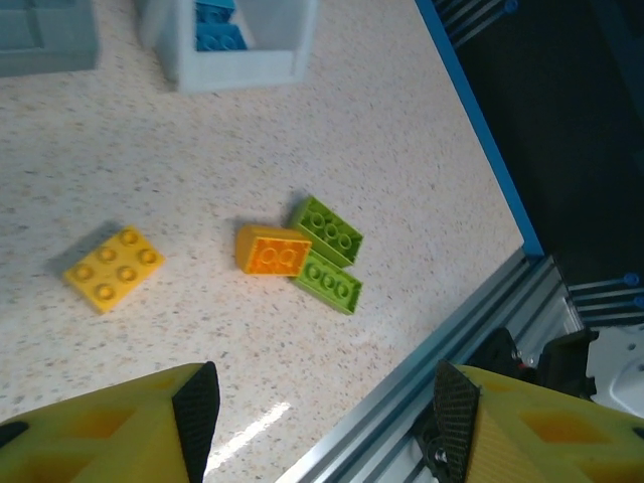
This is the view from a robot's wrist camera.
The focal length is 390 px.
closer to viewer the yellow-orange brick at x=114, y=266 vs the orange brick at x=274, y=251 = the yellow-orange brick
